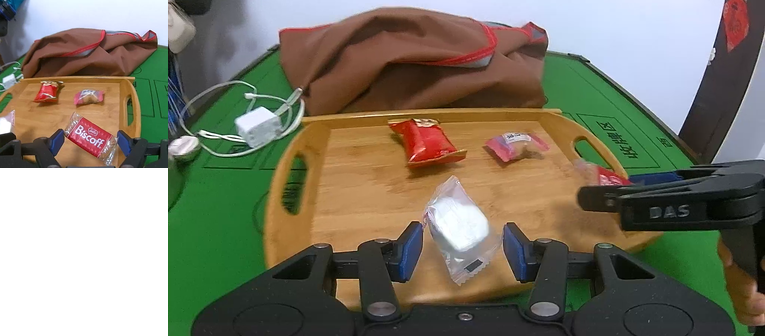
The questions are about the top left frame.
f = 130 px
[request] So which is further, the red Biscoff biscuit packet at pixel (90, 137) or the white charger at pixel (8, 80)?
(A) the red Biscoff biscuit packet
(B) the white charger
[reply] (B) the white charger
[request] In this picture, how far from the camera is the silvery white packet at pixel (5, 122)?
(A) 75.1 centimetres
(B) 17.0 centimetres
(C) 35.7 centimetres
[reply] (B) 17.0 centimetres
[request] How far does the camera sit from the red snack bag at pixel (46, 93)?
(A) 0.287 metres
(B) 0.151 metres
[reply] (A) 0.287 metres
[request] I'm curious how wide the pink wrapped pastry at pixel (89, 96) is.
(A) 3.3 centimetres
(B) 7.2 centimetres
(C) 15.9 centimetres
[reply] (A) 3.3 centimetres
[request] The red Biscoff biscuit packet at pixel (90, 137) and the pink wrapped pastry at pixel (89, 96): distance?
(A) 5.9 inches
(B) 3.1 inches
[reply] (A) 5.9 inches
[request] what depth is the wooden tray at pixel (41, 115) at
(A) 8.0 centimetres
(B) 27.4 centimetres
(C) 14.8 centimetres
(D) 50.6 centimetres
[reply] (B) 27.4 centimetres
